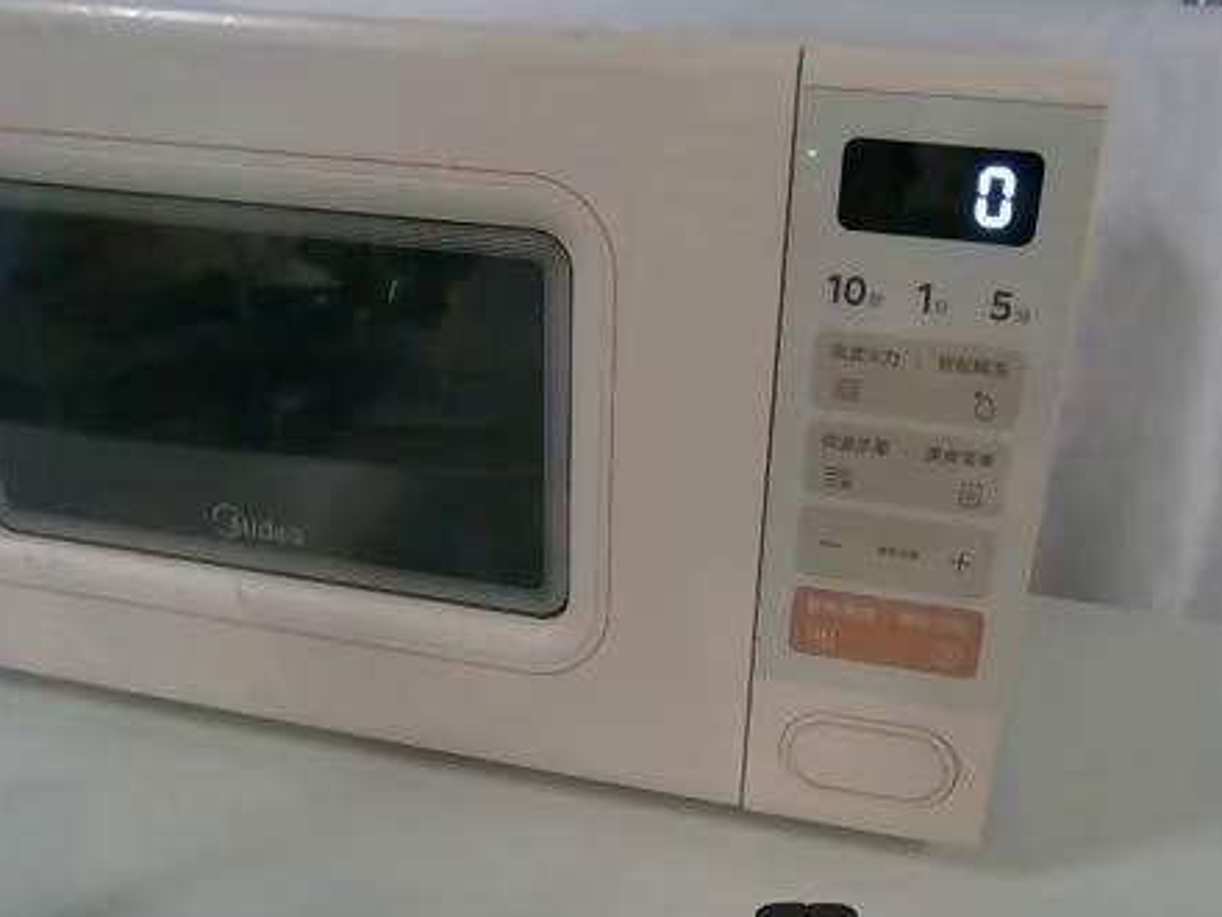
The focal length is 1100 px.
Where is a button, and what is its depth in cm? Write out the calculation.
Pixel: (870, 759)
Edge pixels: (781, 745), (956, 773)
Size in the image = √((956 − 781)² + (773 − 745)²) = 177 px
Actual size ≈ 5.8 cm
Distance = focal length × actual size / size in the image = 1100 × 5.8 / 177 = 36.0 cm
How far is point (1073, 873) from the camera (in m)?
0.38
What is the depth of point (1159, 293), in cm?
62.1
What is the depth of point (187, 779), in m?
0.39
